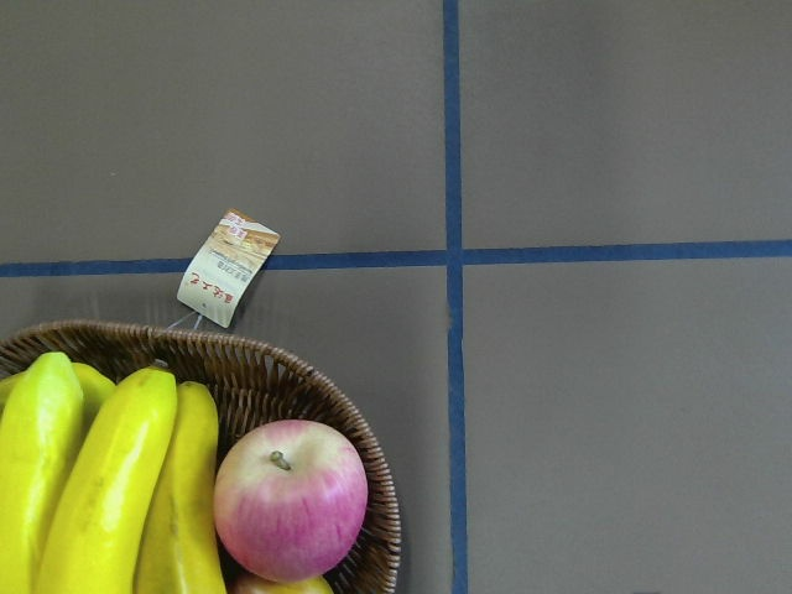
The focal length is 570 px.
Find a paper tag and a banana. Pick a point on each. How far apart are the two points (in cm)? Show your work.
Paper tag: at (227, 262), depth: about 38.2 cm
Banana: at (103, 506), depth: about 27.3 cm
Difference in the image plane: about 12.6 cm
Depth difference = 38.2 - 27.3 = 10.9 cm
Total distance = sqrt(difference in the image plane^2 + depth difference^2) = sqrt(12.6^2 + 10.9^2) = 16.7 cm
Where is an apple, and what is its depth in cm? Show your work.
Position in the image: (290, 483)
Edge pixels: (214, 501), (366, 501)
Apparent size = 366 - 214 = 152 px
Physical size: about 7.9 cm
Depth = focal length * physical size / apparent size = 570 * 7.9 / 152 = 29.6 cm
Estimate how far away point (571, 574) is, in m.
0.349
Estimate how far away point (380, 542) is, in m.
0.330
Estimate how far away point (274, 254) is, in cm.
38.6
